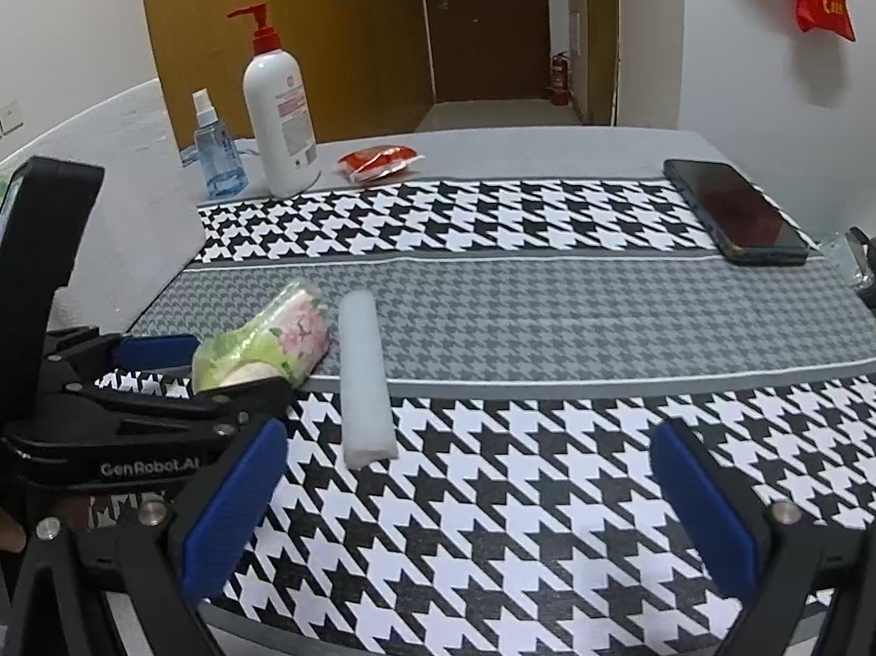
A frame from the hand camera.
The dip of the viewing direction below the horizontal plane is 42 degrees.
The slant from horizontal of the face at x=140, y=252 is 89 degrees.
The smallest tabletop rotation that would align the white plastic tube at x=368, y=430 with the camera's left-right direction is 81 degrees.
